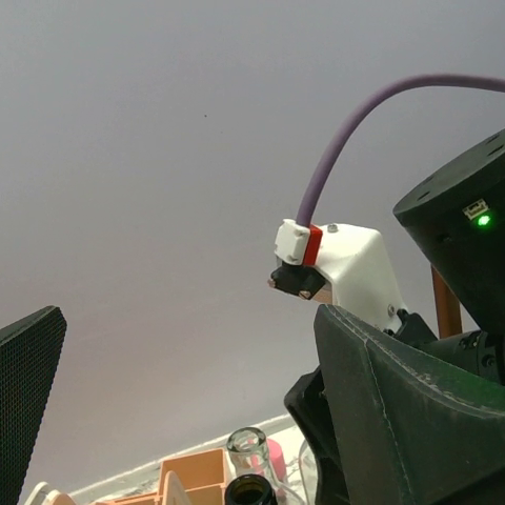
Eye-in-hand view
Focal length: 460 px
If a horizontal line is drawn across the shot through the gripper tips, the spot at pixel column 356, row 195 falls above it.
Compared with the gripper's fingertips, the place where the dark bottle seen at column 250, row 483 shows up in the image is lower.
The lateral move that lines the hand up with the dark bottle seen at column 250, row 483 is 29 mm right.
